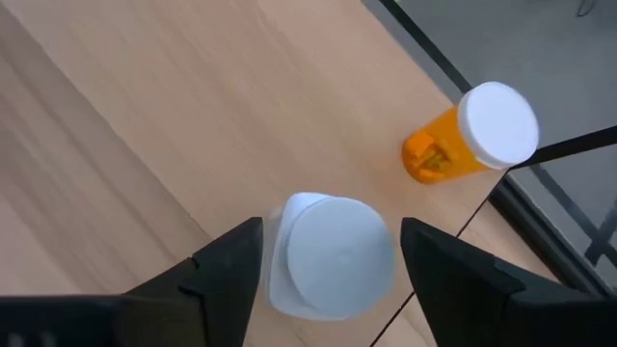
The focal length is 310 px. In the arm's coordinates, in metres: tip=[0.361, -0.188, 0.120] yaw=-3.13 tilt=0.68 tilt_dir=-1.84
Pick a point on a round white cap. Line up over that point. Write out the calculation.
Round white cap: pixel (339, 246)
Spot straight below the gripper: (336, 229)
Error right in the image: about 0.001 m
Error up in the image: about -0.005 m
Image right, in the arm's axes = (cos(yaw), sin(yaw)) = (cos(-3.13), sin(-3.13)) = (-1.000, -0.012)
Image up, in the arm's axes = (-sin(yaw), cos(yaw)) = (0.012, -1.000)
Move = error right * image right + error up * image up = 0.001 * (-1.000, -0.012) + (-0.005) * (0.012, -1.000) = (-0.001, 0.005) m
Target = tip + move = (0.361, -0.188) + (-0.001, 0.005) = (0.360, -0.183) m
Length of the move = sqrt((-0.001)^2 + 0.005^2) = 0.005 m
Already lined up (within 0.02 m)? 0.005 < 0.02, so yes
